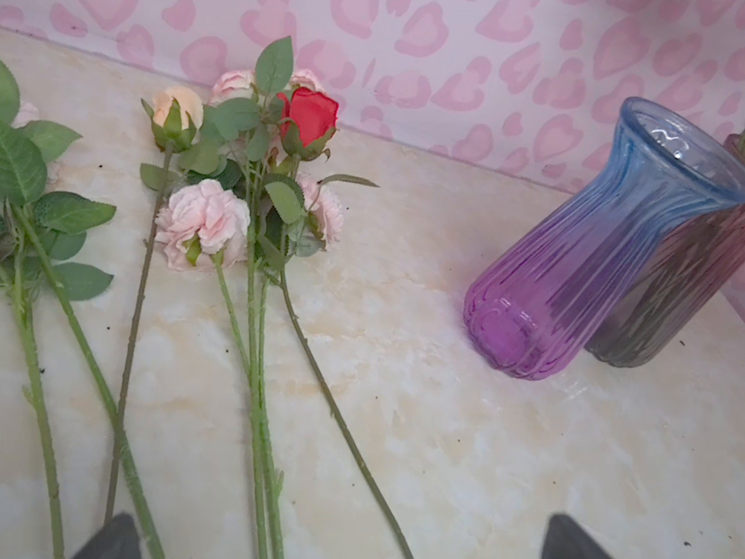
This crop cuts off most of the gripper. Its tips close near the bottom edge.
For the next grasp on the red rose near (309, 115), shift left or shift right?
left
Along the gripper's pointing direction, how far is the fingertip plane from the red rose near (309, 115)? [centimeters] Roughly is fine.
38 centimeters
